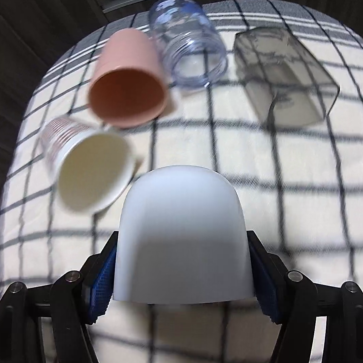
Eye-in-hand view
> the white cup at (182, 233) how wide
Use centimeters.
around 5.8 cm
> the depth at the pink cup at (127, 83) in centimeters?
around 19.0 cm
